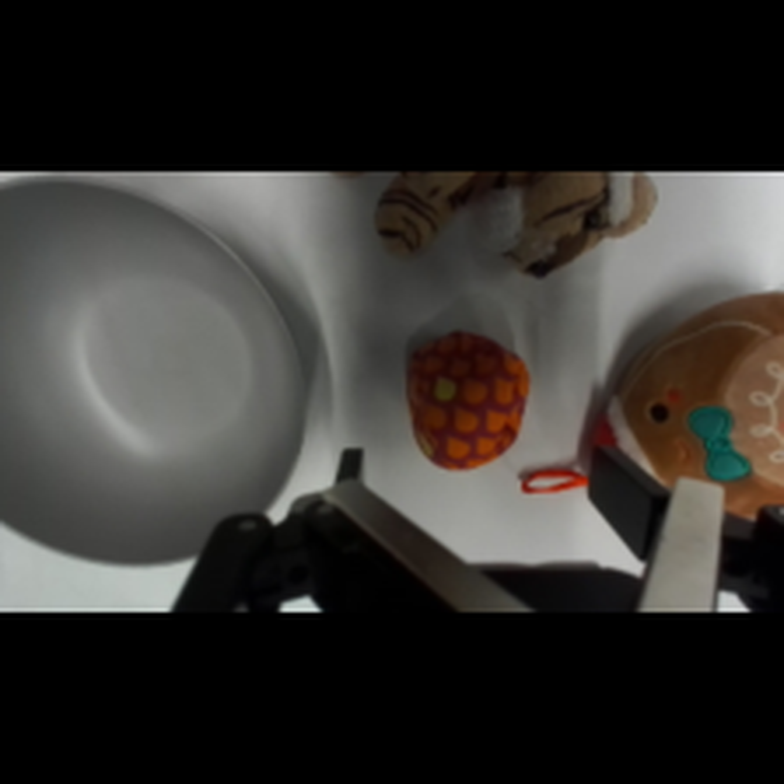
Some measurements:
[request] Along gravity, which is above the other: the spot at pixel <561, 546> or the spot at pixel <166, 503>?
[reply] The spot at pixel <166, 503>
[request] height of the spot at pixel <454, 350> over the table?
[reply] 35 mm
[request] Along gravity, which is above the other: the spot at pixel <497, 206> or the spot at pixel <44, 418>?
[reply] The spot at pixel <497, 206>
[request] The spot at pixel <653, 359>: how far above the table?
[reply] 29 mm
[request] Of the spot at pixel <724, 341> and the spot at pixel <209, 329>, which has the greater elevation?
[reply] The spot at pixel <724, 341>
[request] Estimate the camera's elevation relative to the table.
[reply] 238 mm
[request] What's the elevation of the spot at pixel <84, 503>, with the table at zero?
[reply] 37 mm
